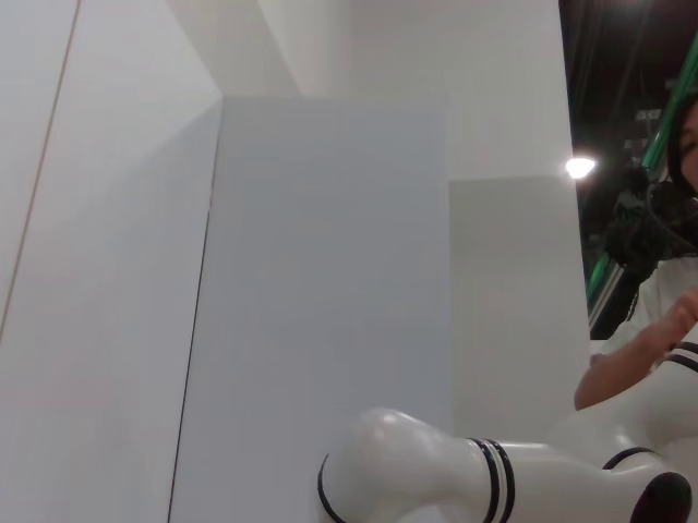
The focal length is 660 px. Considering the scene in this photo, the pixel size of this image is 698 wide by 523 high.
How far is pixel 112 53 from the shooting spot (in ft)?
2.724

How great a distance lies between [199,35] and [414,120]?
403 mm

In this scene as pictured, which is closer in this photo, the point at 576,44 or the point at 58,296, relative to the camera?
the point at 58,296

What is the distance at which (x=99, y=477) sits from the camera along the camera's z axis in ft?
2.513

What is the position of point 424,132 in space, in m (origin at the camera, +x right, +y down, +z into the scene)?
(0.141, -0.225, 1.130)

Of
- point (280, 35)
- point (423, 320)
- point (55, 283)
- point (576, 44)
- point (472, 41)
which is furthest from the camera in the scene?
point (576, 44)

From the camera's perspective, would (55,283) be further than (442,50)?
No

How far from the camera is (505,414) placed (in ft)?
5.806

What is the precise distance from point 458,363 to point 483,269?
0.974ft

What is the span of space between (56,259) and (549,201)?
1.621 m

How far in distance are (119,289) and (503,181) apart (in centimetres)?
150.0

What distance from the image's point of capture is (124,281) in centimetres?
84.2

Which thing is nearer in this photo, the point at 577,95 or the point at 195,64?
the point at 195,64

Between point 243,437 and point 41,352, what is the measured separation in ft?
1.175

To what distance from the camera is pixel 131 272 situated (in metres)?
0.858

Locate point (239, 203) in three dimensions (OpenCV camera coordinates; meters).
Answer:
(-0.171, -0.103, 1.111)

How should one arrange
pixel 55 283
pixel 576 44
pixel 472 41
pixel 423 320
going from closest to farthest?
pixel 55 283 → pixel 423 320 → pixel 472 41 → pixel 576 44

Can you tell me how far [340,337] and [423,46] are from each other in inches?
65.02

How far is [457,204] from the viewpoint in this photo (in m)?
2.070

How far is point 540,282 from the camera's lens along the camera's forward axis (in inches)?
75.23

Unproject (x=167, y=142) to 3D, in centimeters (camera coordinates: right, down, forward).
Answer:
(-25.4, -17.9, 97.2)

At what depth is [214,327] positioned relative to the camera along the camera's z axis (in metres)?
1.030

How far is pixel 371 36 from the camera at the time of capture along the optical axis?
2.415 m
